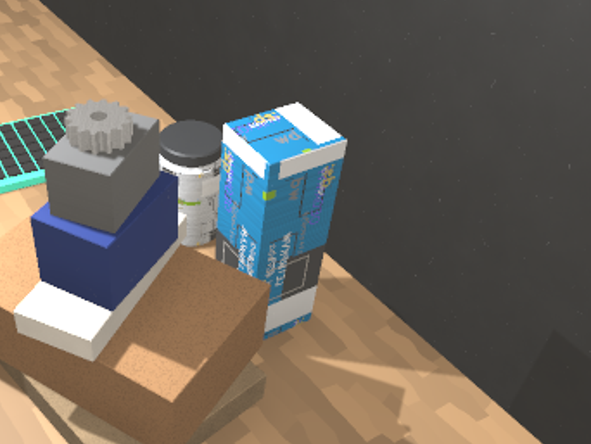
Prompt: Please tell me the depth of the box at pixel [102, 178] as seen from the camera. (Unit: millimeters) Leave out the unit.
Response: 447

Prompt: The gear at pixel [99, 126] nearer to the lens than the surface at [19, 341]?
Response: yes

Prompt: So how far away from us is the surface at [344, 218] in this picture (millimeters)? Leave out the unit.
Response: 1140

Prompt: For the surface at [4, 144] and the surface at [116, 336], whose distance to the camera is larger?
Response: surface at [4, 144]

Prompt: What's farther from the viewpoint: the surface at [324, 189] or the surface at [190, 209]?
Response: surface at [190, 209]

